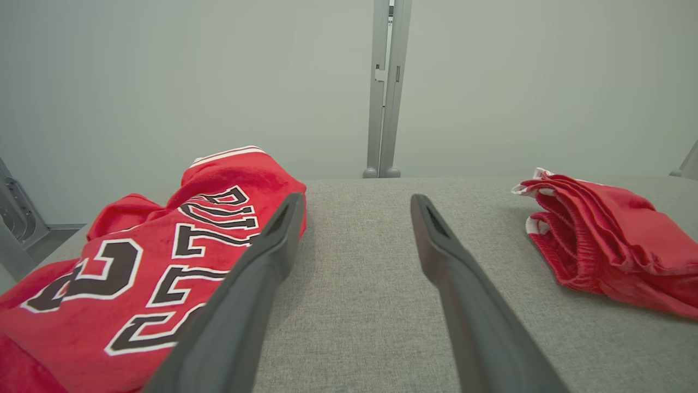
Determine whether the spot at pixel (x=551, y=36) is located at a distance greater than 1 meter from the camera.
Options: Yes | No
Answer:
No
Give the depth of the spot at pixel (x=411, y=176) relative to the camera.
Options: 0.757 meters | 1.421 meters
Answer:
0.757 meters
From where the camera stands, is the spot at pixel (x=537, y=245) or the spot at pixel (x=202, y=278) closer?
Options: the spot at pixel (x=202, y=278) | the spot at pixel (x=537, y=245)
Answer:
the spot at pixel (x=202, y=278)
